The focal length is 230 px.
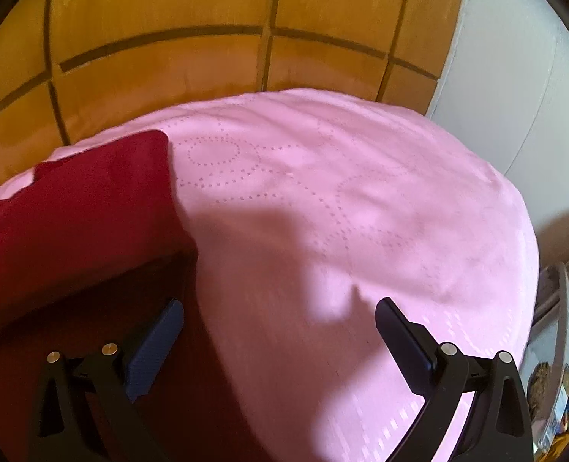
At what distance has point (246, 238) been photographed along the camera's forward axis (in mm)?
162

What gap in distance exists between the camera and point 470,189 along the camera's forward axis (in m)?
0.27

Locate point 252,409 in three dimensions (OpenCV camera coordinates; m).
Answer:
(-0.016, 0.089, 0.090)

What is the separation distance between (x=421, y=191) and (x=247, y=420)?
273 millimetres

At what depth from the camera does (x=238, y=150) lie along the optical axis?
0.23 metres

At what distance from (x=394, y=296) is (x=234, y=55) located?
43.2cm

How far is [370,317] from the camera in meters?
0.13

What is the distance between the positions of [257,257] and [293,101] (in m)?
0.32

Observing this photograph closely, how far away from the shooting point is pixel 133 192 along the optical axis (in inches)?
5.57

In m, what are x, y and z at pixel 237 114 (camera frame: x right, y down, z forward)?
(-0.066, -0.166, 0.298)

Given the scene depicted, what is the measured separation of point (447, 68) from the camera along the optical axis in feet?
1.73

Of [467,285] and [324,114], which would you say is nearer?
[467,285]

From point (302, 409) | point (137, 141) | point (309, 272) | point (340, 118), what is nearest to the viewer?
point (302, 409)

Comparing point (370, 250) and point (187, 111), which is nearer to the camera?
point (370, 250)

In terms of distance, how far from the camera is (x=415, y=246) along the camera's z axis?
0.585ft

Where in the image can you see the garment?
(72, 217)

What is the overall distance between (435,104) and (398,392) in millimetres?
960

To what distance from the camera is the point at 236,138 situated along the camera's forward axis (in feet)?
0.84

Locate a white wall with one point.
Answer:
(509, 76)
